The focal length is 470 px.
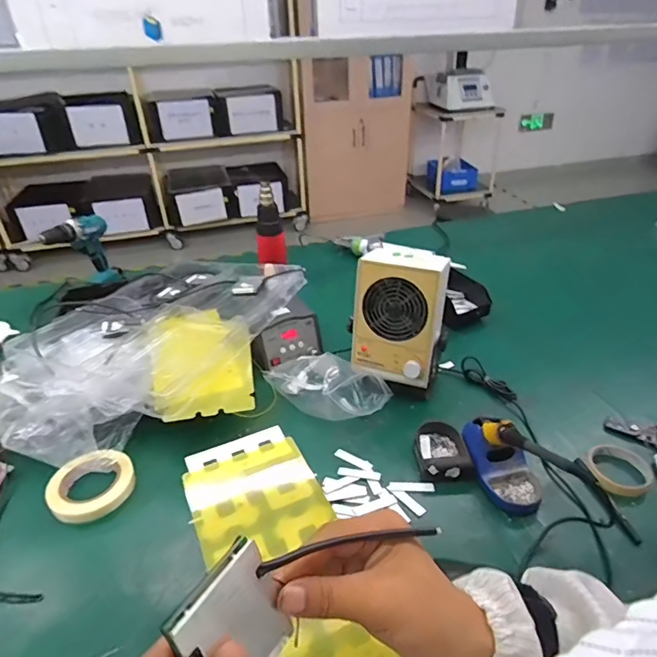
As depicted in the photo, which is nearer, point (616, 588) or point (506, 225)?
point (616, 588)

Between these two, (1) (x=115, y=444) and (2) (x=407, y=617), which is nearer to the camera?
(2) (x=407, y=617)

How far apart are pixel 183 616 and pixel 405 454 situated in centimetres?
53.5

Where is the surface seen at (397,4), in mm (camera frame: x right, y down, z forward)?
(89, -421, 604)

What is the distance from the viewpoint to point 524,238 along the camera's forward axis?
1465 mm

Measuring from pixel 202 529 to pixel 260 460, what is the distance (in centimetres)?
10.7

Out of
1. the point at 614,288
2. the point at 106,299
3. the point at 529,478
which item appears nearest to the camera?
the point at 529,478

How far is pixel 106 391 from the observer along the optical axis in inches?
27.38

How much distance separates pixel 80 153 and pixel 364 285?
2.28 metres

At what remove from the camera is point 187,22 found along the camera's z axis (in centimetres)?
57.1

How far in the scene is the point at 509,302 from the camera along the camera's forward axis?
1428 mm

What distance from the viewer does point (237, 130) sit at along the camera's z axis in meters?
2.65

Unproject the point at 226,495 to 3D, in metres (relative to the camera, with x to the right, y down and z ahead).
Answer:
(-0.114, 0.187, 0.521)

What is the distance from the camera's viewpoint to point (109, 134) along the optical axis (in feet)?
7.93

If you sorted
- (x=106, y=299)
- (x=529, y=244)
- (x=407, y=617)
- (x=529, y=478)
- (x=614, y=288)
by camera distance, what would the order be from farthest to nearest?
(x=529, y=244)
(x=614, y=288)
(x=106, y=299)
(x=529, y=478)
(x=407, y=617)

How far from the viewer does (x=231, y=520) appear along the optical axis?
19.00 inches

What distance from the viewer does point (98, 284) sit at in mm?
1119

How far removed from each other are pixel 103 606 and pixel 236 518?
40.3 centimetres

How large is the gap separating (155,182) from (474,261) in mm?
2017

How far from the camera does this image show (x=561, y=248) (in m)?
1.42

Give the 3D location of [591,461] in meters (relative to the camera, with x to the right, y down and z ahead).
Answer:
(0.392, 0.198, 0.692)

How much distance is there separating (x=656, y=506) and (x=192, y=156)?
2.67 m

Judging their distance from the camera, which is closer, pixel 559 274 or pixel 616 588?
pixel 616 588
